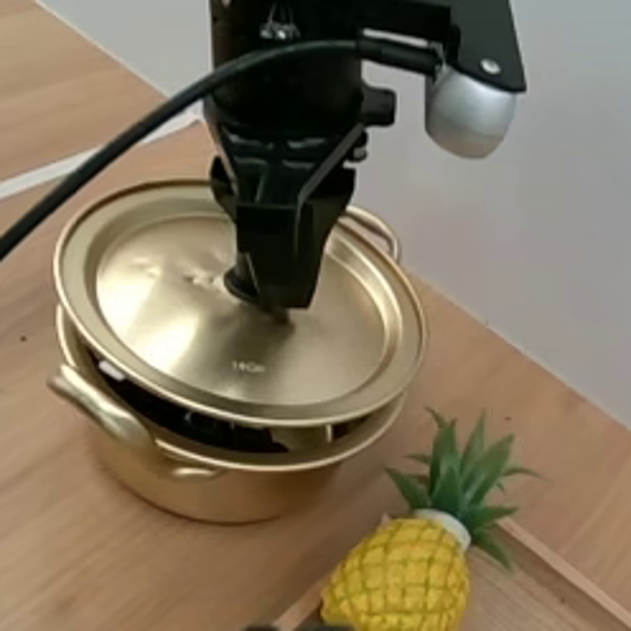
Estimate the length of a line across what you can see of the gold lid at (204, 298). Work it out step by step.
Actual span ≈ 16.6 cm
Endpoints: (57, 258), (420, 357)
Apparent span = √((420 - 57)² + (357 - 258)²) = 376 px
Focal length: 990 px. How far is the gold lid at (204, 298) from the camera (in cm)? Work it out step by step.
Depth = focal length · actual span / apparent span = 990 · 16.6 / 376 = 43.7 cm
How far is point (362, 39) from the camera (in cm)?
34.0
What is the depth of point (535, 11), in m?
0.525
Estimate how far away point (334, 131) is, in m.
0.362
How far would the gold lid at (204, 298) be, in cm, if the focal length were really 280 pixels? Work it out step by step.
Depth = focal length · actual span / apparent span = 280 · 16.6 / 376 = 12.4 cm
